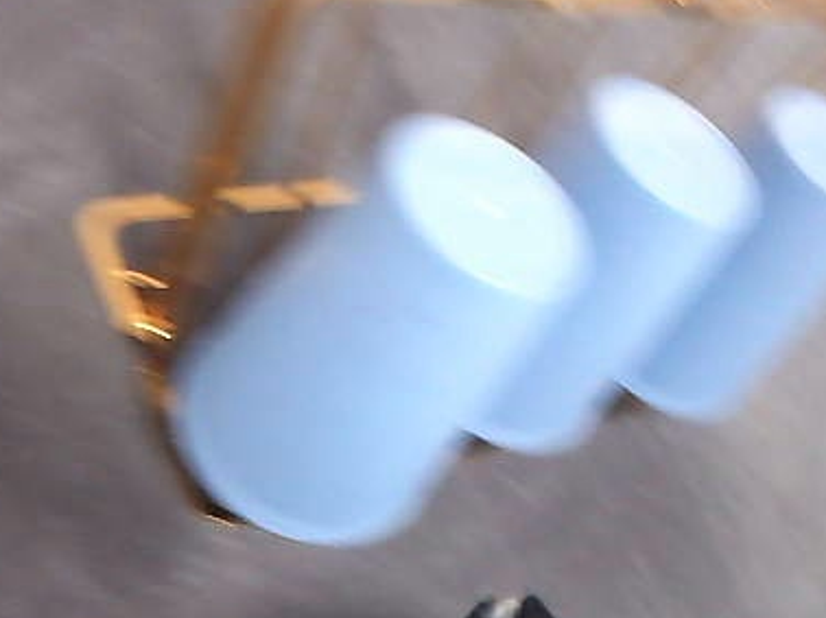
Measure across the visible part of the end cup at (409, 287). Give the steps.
Actual size ≈ 13.0 cm
Endpoints: (238, 515), (515, 147)
Size in pixels = √((515 − 238)² + (515 − 147)²) = 461 px
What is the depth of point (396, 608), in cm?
34.6
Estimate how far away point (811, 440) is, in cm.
49.0
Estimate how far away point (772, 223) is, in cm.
33.1
